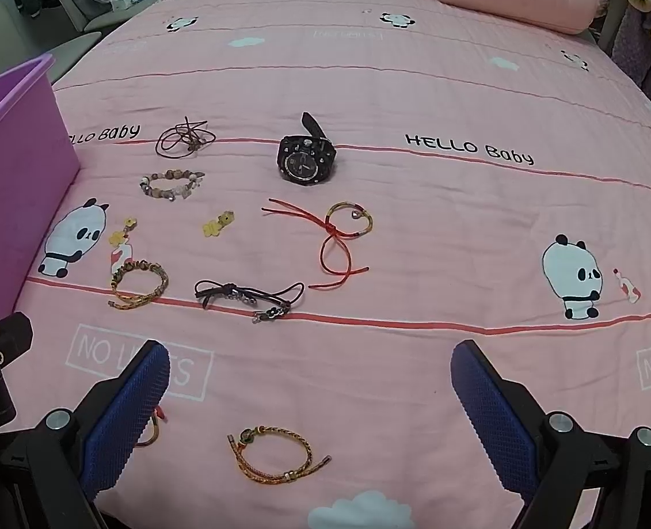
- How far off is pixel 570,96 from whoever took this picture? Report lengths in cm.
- I'd say 58.2 cm.
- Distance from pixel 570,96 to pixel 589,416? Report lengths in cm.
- Just about 68.4 cm.
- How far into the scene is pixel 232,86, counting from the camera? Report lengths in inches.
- 20.9 in, roughly.
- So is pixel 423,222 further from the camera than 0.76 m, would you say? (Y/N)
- N.
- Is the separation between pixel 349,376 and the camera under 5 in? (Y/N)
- N.
